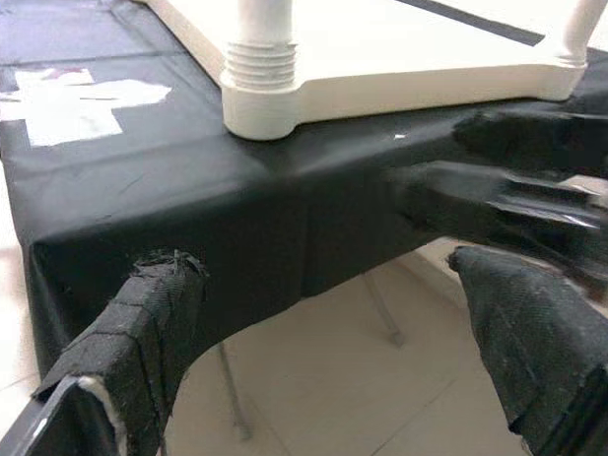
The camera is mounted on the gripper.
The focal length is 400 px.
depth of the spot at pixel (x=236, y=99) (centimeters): 26.9
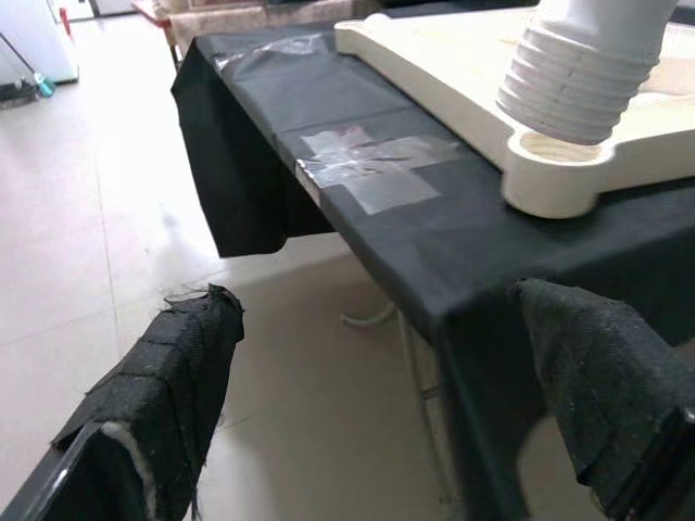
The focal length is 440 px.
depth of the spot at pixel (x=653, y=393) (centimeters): 6.3
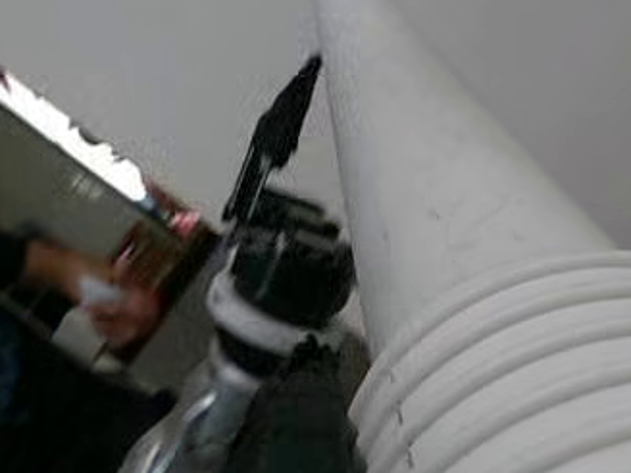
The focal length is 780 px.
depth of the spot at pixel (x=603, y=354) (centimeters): 7.1
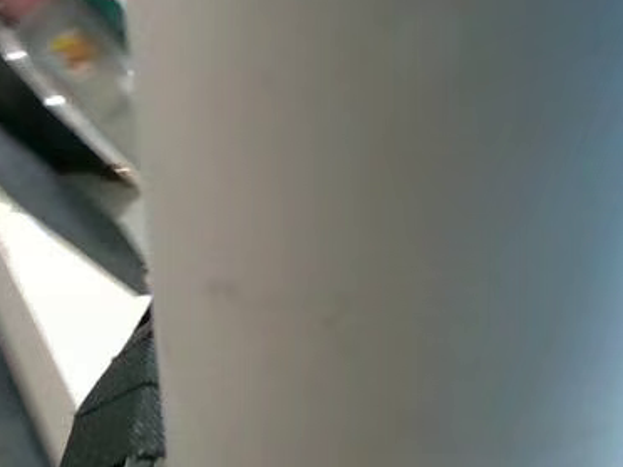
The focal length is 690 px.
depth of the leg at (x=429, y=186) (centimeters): 4.6
